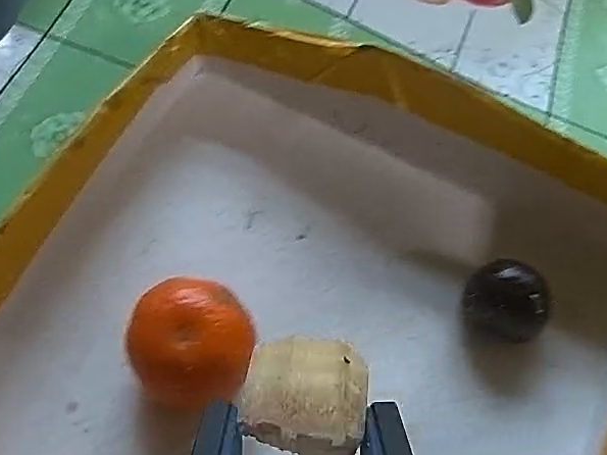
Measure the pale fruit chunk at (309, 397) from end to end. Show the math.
Real size ≈ 2.3 cm
Edge pixels: (243, 389), (366, 405)
Size in the image = √((366 - 243)² + (405 - 389)²) = 124 px
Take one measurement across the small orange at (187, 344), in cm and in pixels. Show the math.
Real size ≈ 3.5 cm
Edge pixels: (170, 405), (207, 279)
Size in the image = √((207 - 170)² + (405 - 279)²) = 131 px
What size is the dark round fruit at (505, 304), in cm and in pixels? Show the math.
Real size ≈ 2.4 cm
Edge pixels: (493, 335), (522, 262)
Size in the image = √((522 - 493)² + (335 - 262)²) = 79 px
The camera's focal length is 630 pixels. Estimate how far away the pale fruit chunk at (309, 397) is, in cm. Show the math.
Depth = focal length × real size / size in the image = 630 × 2.3 / 124 = 11.7 cm
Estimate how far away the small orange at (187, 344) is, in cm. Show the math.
Depth = focal length × real size / size in the image = 630 × 3.5 / 131 = 16.8 cm
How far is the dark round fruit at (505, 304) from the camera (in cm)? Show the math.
Depth = focal length × real size / size in the image = 630 × 2.4 / 79 = 19.1 cm
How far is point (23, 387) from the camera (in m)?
0.177
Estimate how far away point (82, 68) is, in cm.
22.2
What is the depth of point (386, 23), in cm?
24.7
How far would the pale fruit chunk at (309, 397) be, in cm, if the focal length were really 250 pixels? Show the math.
Depth = focal length × real size / size in the image = 250 × 2.3 / 124 = 4.6 cm
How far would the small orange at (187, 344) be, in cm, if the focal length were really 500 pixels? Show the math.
Depth = focal length × real size / size in the image = 500 × 3.5 / 131 = 13.4 cm
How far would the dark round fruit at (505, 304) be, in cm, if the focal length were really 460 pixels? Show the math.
Depth = focal length × real size / size in the image = 460 × 2.4 / 79 = 14.0 cm
